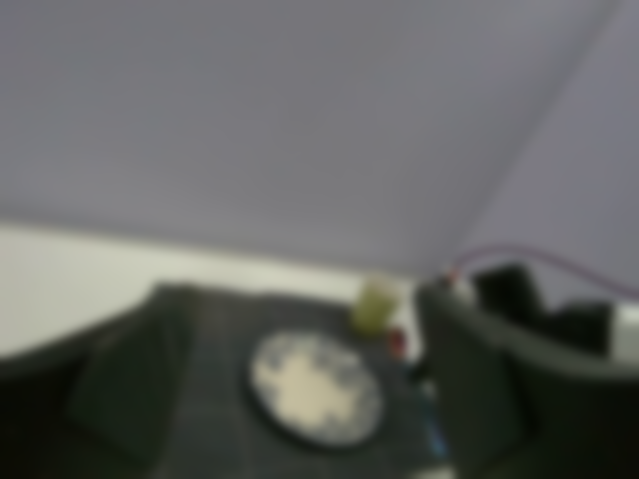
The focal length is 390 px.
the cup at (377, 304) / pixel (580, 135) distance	62.1 cm.
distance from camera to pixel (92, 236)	70.8 cm.
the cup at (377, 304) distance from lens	73.3 cm.
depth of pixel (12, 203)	65.3 cm.
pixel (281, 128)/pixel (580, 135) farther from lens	Pixel (580, 135).
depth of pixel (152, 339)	11.0 cm.
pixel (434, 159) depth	91.4 cm.
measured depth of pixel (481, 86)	85.0 cm.
